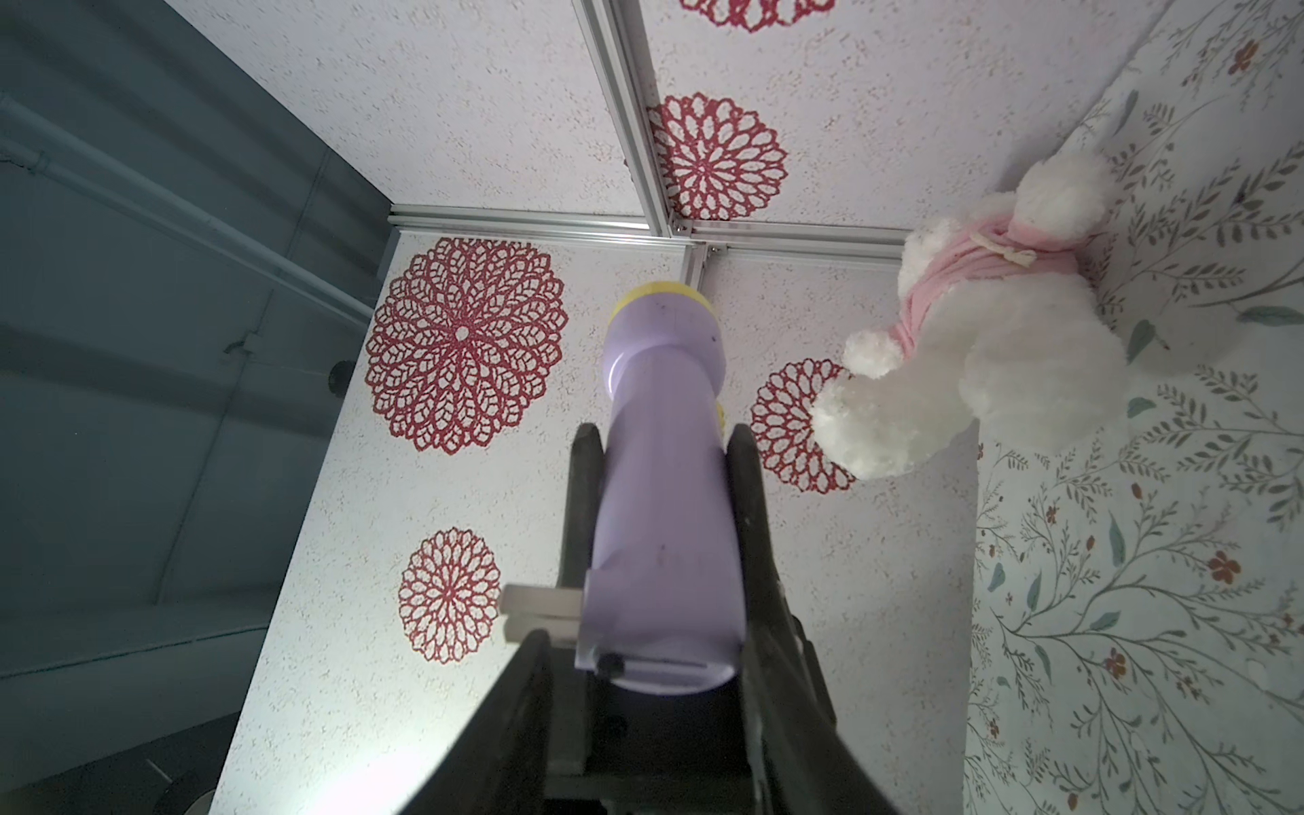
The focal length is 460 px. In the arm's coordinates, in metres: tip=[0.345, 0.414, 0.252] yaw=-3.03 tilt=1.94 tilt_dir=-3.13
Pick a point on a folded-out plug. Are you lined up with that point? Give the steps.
Folded-out plug: pixel (539, 612)
Where the gripper would land if it went straight down: (664, 664)
Offset right in the picture ≈ -0.004 m
Offset up in the picture ≈ -0.007 m, ignoring height (the point only appears above the landing spot because of the viewpoint)
Picture right, in the arm's axes = (cos(yaw), sin(yaw)) = (cos(-3.03), sin(-3.03)) = (-0.994, -0.111)
Picture up, in the arm's axes = (-sin(yaw), cos(yaw)) = (0.111, -0.994)
Move = offset right · picture right + offset up · picture up = -0.004 · (-0.994, -0.111) + (-0.007) · (0.111, -0.994) = (0.003, 0.007) m
Goal = tip + move = (0.345, 0.414) + (0.003, 0.007) = (0.348, 0.421) m
Distance to move = √(0.003² + 0.007²) = 0.008 m
Lined up (within 0.02 m)? 0.008 < 0.02, so yes
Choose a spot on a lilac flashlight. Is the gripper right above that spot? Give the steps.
Lilac flashlight: pixel (662, 537)
Where the gripper would land if it went straight down: (664, 664)
Offset right in the picture ≈ 0.007 m
Offset up in the picture ≈ -0.023 m, ignoring height (the point only appears above the landing spot because of the viewpoint)
Picture right, in the arm's axes = (cos(yaw), sin(yaw)) = (cos(-3.03), sin(-3.03)) = (-0.994, -0.111)
Picture up, in the arm's axes = (-sin(yaw), cos(yaw)) = (0.111, -0.994)
Move = offset right · picture right + offset up · picture up = 0.007 · (-0.994, -0.111) + (-0.023) · (0.111, -0.994) = (-0.010, 0.022) m
Goal = tip + move = (0.345, 0.414) + (-0.010, 0.022) = (0.335, 0.436) m
Distance to move = √((-0.010)² + 0.022²) = 0.024 m
Lined up (within 0.02 m)? 0.024 ≥ 0.02, so no
